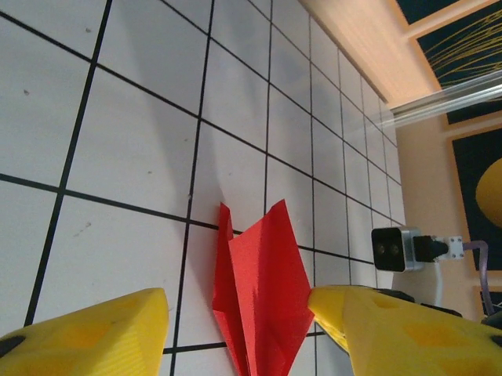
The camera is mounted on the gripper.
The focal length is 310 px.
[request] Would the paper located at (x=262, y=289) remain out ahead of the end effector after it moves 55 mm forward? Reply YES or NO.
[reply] YES
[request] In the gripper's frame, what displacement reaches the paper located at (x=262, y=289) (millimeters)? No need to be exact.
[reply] 9 mm to the right, then 123 mm down, then 132 mm forward
